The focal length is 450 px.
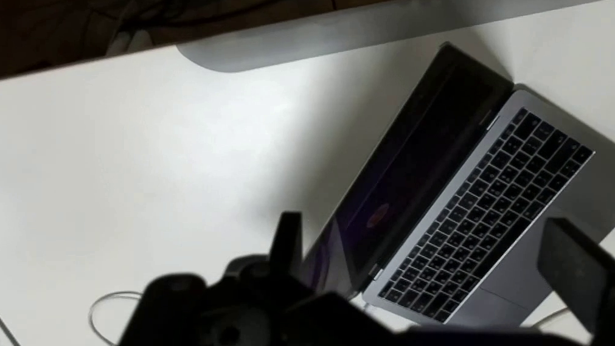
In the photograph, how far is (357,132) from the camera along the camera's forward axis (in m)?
0.474

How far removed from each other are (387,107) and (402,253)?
0.593ft

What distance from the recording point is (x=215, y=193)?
1.672 ft

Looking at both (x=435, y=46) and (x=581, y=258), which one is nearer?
(x=581, y=258)

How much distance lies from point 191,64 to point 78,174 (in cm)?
18.2

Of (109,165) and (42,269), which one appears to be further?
(42,269)

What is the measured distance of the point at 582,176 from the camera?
479mm

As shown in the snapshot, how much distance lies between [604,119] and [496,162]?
12.4 cm

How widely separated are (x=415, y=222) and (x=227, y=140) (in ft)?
0.757

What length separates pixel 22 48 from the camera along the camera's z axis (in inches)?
49.68

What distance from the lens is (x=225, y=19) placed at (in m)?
1.207

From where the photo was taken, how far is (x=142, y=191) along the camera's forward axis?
51.3 centimetres

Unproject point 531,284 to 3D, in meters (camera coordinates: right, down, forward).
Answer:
(0.285, 0.143, 0.546)

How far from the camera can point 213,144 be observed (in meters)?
0.485

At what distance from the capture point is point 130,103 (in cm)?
47.0

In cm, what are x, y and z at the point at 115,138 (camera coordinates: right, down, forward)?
(-20.0, -3.6, 48.7)

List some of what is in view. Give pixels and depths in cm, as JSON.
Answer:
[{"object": "silver laptop", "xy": [479, 209], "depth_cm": 49.9}]

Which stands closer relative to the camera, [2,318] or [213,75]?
[213,75]
